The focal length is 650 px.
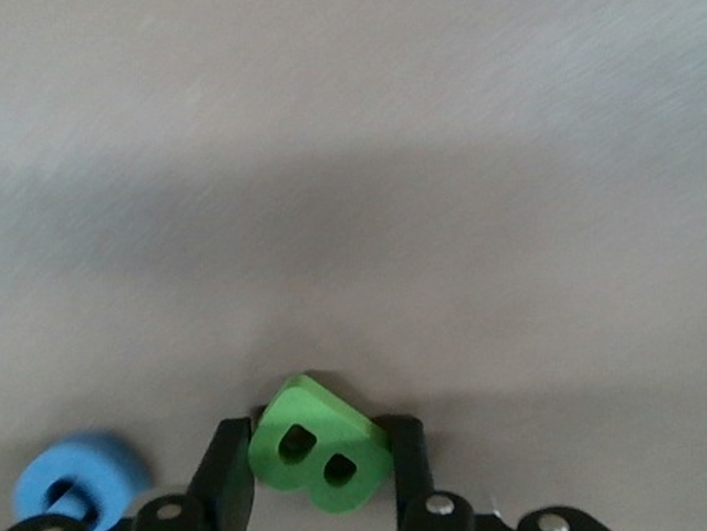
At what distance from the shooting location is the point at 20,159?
0.160m

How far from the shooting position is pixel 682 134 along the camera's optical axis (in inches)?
5.49

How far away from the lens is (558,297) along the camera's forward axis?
0.489 ft

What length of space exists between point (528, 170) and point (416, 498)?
0.074 m

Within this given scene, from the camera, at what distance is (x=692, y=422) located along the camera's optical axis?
150 mm

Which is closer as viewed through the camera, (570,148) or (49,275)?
(570,148)

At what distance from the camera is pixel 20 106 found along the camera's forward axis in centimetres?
15.8

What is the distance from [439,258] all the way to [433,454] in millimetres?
48

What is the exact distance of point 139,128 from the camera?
15.5 centimetres

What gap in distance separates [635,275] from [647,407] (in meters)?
0.031

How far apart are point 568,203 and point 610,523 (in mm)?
77

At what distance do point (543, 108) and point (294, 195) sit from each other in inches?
2.38

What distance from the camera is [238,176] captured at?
0.154 m

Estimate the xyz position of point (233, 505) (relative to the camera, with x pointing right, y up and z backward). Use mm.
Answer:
(-25, -50, -140)

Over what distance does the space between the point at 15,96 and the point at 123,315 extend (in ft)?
0.198

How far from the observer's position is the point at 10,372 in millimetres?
170

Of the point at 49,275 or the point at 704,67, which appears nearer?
the point at 704,67

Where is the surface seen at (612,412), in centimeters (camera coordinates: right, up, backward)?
(6.0, -3.4, -15.2)

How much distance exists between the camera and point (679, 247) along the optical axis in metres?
0.144

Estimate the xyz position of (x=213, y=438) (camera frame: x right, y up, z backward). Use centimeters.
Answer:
(-3.2, -3.9, -15.2)
